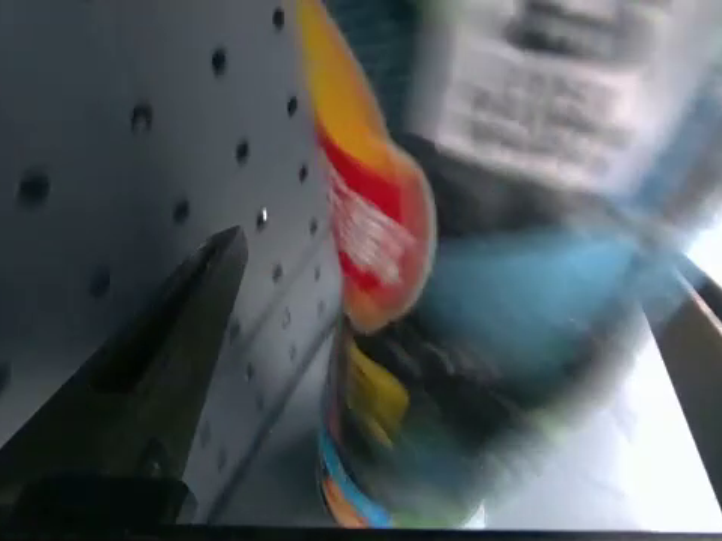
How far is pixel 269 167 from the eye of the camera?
166mm

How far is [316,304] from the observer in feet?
0.743

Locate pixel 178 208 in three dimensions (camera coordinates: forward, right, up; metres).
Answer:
(0.138, -0.048, 0.017)

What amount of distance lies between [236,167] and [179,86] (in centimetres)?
3.2

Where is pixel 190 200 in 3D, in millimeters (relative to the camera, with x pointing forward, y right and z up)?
(138, -45, 19)

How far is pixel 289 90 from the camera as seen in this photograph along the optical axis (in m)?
0.164

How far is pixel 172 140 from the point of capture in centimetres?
12.6

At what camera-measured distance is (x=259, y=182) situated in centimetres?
16.4

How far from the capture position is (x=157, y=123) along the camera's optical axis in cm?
12.1

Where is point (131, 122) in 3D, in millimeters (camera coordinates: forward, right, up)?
(114, -50, 33)

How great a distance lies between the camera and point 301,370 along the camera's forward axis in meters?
0.226

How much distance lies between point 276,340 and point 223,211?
0.068m

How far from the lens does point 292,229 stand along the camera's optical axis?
19.1 centimetres

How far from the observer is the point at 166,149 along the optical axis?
0.125 meters
